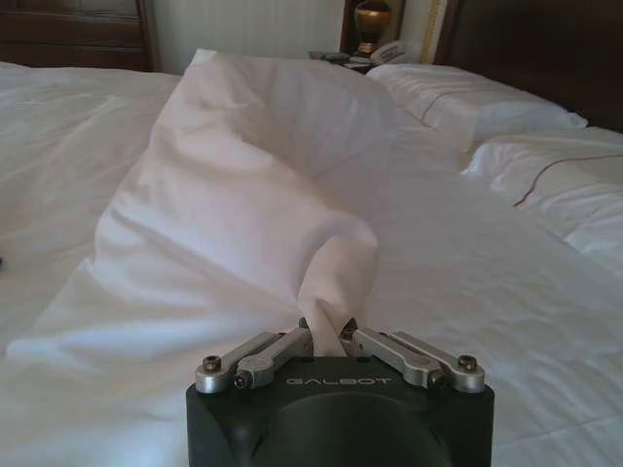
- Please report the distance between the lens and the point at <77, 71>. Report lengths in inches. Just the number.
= 51.4
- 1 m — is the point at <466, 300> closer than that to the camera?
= yes
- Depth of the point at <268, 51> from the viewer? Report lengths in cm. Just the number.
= 322.6
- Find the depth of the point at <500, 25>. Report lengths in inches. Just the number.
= 56.5
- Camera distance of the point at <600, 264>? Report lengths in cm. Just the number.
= 62.8
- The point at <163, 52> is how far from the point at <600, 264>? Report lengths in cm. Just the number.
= 336.4
